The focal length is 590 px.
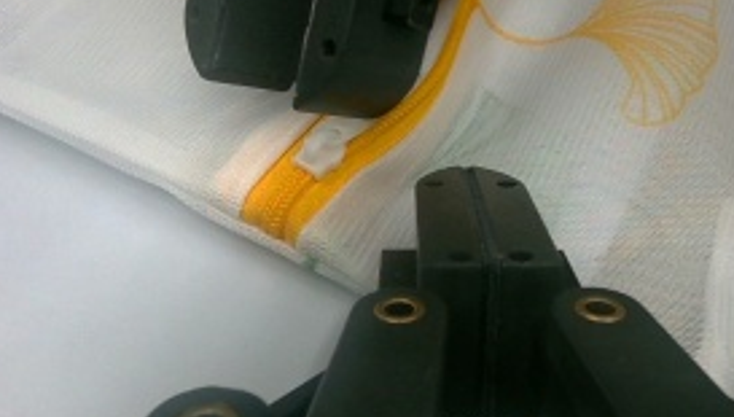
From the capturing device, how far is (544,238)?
0.081 m

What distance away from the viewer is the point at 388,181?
11.8 cm

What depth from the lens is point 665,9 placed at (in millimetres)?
139

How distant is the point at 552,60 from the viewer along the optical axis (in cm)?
13.3

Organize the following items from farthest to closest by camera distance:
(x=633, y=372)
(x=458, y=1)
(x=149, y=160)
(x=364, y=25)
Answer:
(x=458, y=1)
(x=149, y=160)
(x=364, y=25)
(x=633, y=372)

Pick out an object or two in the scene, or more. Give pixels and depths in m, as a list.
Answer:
- orange zipper (383,143): 0.122 m

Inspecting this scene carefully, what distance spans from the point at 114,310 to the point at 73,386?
0.047 feet

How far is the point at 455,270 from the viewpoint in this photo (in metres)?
0.074

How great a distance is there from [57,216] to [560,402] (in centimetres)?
10.4

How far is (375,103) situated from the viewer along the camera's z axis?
0.104 m

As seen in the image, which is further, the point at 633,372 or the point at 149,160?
the point at 149,160

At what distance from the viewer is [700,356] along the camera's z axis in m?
0.097

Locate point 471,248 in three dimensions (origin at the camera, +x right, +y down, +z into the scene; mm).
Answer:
(14, 5, 78)

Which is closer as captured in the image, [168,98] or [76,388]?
[76,388]

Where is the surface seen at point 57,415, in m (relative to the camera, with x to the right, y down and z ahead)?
(-0.051, 0.035, 0.102)

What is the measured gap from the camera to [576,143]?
0.401ft

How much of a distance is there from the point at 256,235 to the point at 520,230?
0.051 meters

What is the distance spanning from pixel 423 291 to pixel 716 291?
0.218 feet
